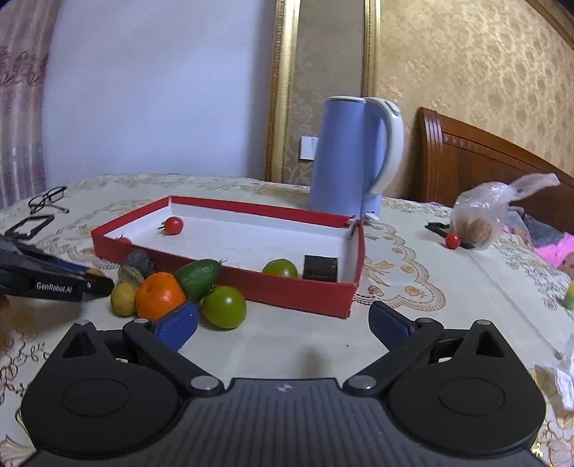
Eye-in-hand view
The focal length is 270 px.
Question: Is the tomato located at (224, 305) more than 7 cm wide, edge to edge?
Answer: No

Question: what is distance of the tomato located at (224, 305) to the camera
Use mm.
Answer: 190 mm

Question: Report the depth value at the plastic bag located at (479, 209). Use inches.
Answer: 14.0 in

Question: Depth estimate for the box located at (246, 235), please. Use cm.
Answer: 37.2 cm

